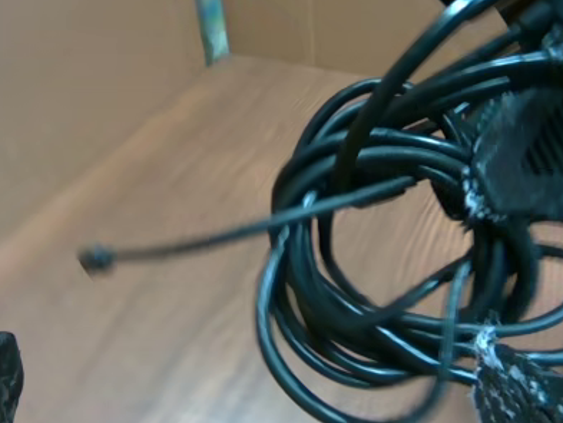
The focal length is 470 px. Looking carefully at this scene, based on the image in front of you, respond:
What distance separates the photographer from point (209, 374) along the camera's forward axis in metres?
0.50

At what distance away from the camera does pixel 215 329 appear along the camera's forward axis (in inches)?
21.27

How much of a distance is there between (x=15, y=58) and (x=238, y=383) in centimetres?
52.9

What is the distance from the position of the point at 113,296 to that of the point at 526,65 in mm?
561

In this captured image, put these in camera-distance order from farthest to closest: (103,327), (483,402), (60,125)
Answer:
(60,125) > (103,327) > (483,402)

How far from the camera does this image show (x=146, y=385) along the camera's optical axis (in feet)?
1.63

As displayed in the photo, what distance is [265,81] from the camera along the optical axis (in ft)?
3.10

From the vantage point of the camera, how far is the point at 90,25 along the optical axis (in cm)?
71.6

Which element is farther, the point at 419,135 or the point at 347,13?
the point at 347,13

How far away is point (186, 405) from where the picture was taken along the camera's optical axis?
1.572 feet

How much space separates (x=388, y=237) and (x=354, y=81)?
438 millimetres

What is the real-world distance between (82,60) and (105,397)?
514mm

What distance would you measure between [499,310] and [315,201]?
0.07m

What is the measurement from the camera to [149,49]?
84.5 centimetres

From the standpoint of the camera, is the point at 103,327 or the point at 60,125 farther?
the point at 60,125

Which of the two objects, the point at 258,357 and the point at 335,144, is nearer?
the point at 335,144

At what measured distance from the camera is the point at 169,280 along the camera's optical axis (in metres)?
0.60

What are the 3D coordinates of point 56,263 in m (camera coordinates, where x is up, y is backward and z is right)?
(-0.072, -0.634, -0.314)

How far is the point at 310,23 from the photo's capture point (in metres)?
0.91

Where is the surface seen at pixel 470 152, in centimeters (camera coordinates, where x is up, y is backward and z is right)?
(1.7, -13.3, 5.3)

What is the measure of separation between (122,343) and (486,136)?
501mm

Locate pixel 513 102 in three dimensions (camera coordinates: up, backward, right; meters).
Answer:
(0.032, -0.136, 0.067)

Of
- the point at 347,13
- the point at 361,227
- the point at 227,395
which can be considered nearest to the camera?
the point at 227,395
